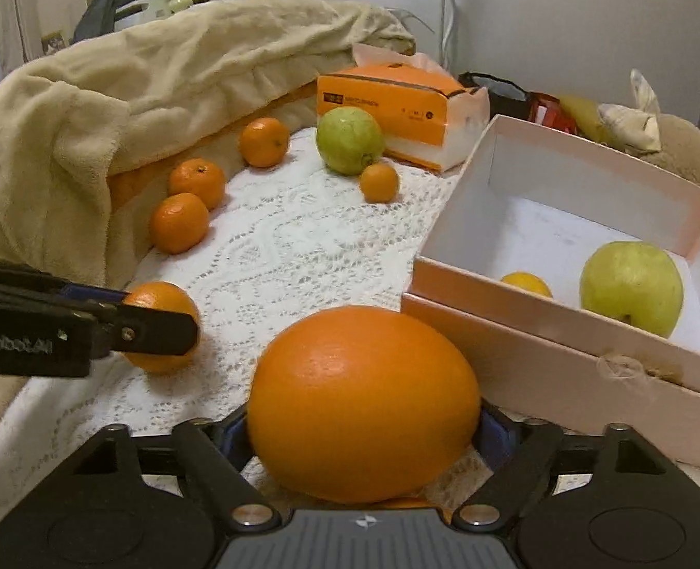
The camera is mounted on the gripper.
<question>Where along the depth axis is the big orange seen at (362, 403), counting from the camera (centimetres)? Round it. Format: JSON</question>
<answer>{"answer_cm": 9}</answer>
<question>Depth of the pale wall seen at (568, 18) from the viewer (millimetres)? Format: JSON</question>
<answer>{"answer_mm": 1142}</answer>
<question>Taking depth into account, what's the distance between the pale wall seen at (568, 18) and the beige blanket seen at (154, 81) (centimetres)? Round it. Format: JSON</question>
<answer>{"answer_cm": 168}</answer>
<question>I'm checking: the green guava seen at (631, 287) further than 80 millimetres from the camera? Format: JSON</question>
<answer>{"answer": true}</answer>
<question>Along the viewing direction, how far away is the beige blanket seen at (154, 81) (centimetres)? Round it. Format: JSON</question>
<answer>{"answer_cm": 28}</answer>
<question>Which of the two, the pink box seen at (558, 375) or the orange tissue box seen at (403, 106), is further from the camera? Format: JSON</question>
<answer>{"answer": "orange tissue box"}</answer>
